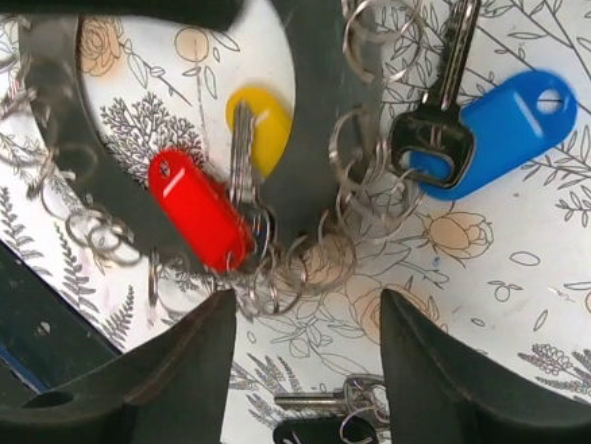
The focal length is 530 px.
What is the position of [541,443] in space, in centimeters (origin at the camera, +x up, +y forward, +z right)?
(-1.8, 4.2, 2.0)

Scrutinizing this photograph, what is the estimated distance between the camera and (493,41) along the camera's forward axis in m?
0.141

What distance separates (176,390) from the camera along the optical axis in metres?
0.083

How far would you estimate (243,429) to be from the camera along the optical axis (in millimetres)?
235

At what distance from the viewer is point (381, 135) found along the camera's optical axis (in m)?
0.162

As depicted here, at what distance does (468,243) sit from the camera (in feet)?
0.538

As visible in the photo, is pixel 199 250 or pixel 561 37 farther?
pixel 199 250

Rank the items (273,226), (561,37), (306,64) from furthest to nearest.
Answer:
1. (273,226)
2. (306,64)
3. (561,37)

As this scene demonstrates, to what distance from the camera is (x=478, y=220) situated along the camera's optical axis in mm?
160

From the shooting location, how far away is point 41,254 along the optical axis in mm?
242

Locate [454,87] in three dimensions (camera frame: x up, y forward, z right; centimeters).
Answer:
(3.8, 14.7, 4.4)

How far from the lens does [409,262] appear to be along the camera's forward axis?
0.174 metres

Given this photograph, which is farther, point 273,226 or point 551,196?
point 273,226

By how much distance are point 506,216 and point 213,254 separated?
0.097 m

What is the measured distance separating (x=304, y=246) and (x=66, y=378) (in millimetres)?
169

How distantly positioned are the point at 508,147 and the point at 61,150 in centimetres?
16.7

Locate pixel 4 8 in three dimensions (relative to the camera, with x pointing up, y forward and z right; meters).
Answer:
(0.045, 0.114, -0.062)

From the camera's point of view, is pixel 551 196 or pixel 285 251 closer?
pixel 551 196

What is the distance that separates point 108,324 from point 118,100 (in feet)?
0.344

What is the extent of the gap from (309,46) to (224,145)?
48 mm

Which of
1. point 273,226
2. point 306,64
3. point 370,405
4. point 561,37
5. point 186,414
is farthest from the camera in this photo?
point 370,405

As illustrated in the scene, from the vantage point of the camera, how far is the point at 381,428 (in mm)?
203

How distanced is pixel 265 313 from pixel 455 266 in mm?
76
